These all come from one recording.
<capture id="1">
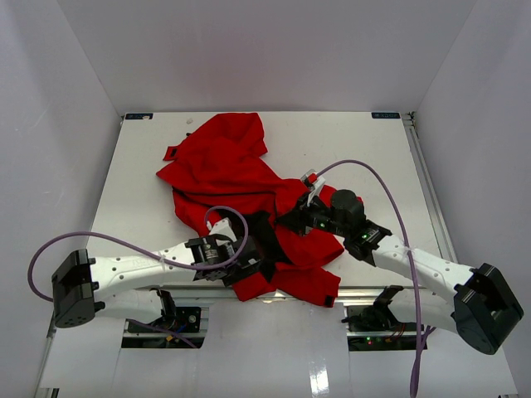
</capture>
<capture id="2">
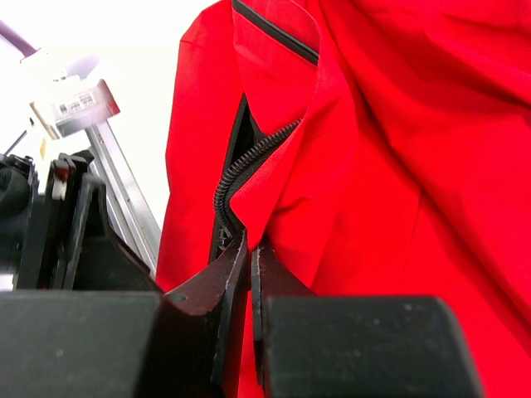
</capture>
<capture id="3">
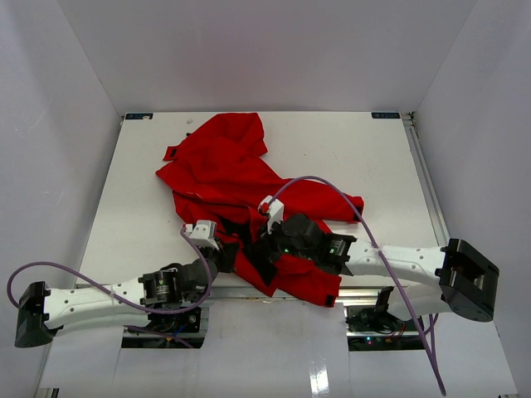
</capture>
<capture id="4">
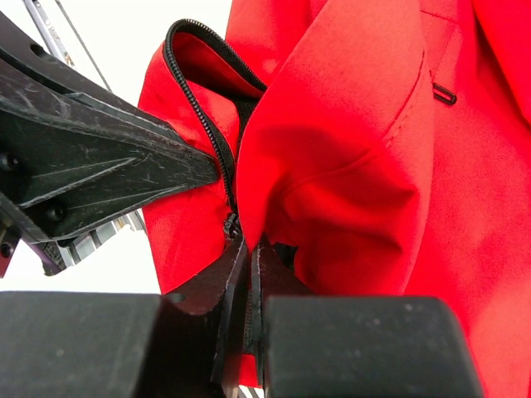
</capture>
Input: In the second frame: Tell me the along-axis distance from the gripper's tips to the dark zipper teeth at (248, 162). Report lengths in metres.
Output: Around 0.029 m to go.
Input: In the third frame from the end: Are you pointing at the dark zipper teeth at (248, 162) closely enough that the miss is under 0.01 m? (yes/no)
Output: no
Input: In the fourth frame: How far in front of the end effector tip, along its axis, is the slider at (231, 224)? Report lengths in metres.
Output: 0.006 m.
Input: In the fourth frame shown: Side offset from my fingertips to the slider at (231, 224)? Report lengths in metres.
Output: Roughly 0.010 m to the left for the slider at (231, 224).
